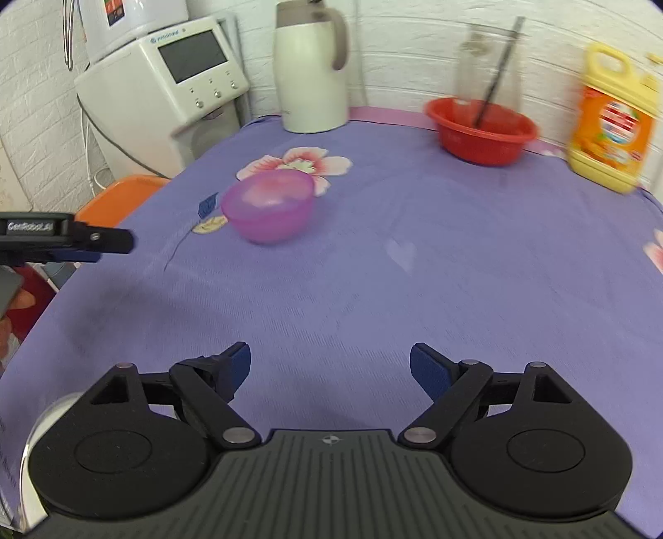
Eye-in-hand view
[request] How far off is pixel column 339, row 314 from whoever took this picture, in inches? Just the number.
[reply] 9.8
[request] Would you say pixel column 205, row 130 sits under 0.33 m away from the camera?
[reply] no
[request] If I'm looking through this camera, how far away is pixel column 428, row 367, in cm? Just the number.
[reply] 11.2
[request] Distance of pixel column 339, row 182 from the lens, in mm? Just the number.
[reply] 385
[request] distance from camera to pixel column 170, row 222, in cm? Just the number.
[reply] 37.0
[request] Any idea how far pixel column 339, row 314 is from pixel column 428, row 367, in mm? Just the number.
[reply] 140
